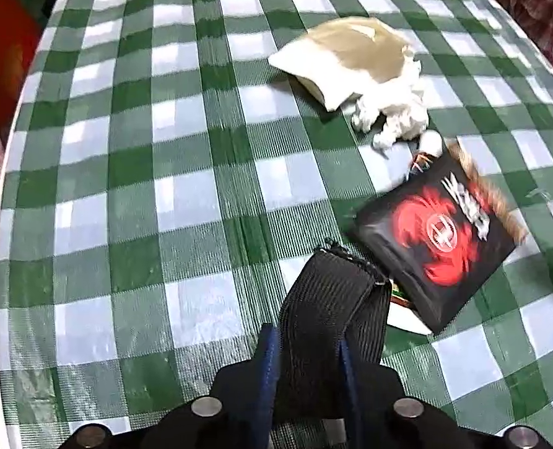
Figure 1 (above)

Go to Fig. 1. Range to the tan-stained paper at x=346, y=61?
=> That's 219 mm.
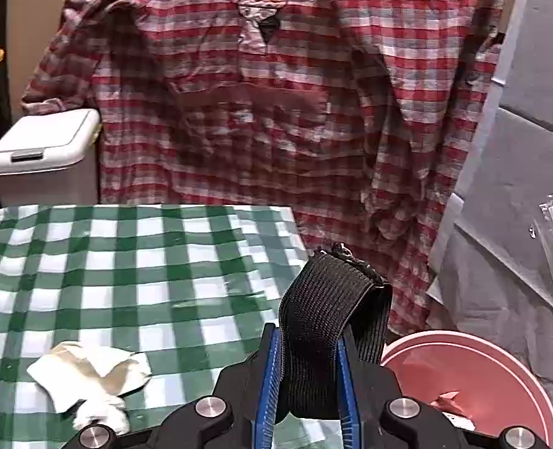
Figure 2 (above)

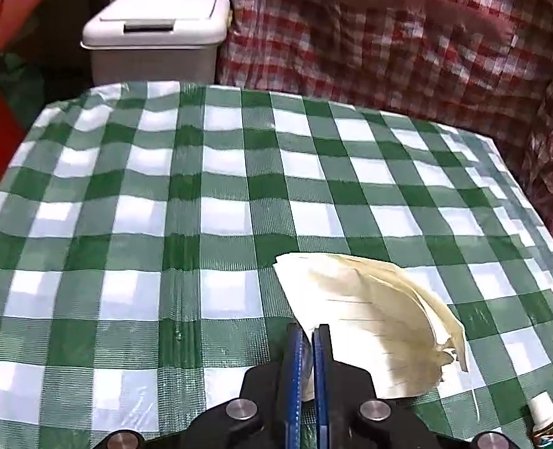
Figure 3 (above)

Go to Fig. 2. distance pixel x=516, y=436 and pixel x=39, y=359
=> Looks like 329 mm.
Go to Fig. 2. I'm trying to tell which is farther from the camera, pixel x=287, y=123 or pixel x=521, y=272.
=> I think pixel x=287, y=123.
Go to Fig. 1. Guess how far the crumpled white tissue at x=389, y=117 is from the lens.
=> 210 mm from the camera.
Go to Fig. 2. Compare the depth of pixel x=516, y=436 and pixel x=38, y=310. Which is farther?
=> Pixel x=38, y=310 is the more distant one.
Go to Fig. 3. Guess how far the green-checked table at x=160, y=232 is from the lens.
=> Approximately 223 mm.
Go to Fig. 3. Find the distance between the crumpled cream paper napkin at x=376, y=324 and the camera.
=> Somewhere near 127 mm.
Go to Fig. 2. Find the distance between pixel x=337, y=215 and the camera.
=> The depth is 763 mm.
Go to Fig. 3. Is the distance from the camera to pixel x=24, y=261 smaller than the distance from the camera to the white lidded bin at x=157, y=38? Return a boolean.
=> true
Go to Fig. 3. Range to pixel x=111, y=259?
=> The depth is 204 mm.
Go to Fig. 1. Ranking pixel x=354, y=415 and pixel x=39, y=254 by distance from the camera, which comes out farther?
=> It would be pixel x=39, y=254.
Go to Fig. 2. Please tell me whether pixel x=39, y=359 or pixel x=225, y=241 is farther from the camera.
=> Pixel x=225, y=241 is more distant.
